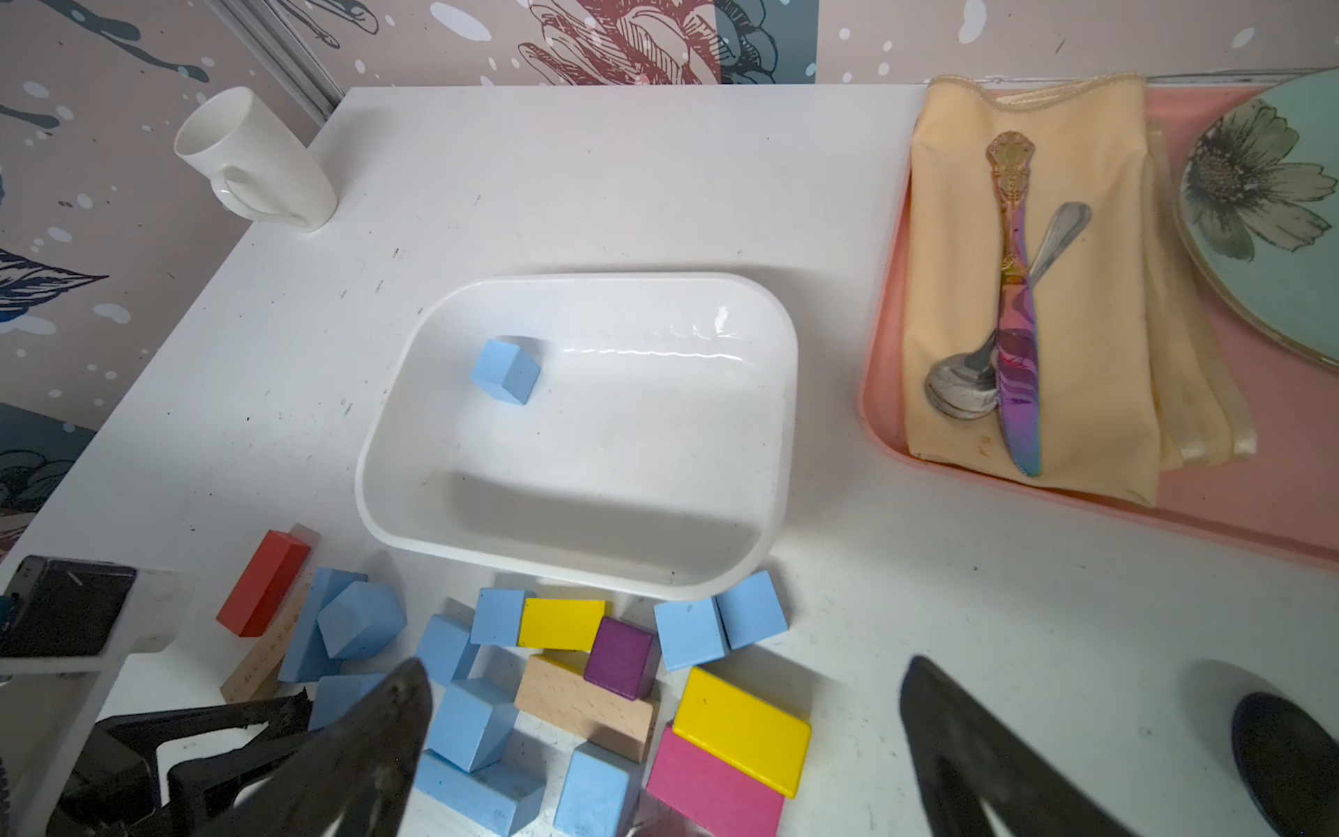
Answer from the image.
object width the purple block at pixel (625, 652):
1.3 in
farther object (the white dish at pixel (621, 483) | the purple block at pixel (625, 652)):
The white dish
